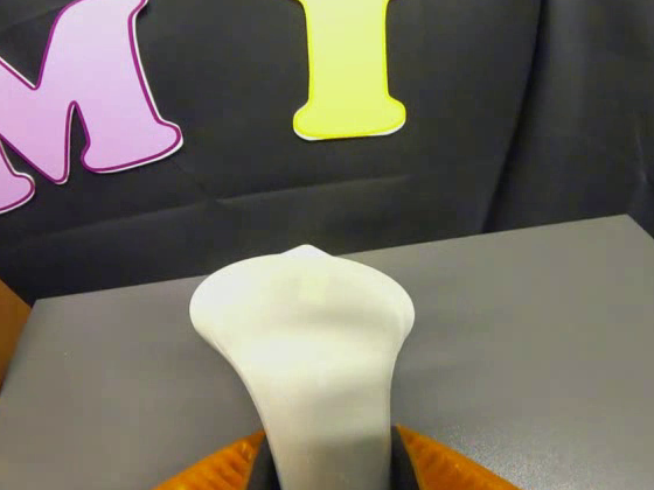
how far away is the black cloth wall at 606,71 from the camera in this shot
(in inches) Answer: 17.0
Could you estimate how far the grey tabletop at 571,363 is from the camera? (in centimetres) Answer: 16.5
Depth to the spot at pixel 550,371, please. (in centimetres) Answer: 16.3
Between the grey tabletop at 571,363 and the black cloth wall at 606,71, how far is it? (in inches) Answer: 22.9
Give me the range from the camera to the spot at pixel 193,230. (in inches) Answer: 24.0
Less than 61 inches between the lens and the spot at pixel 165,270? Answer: Yep
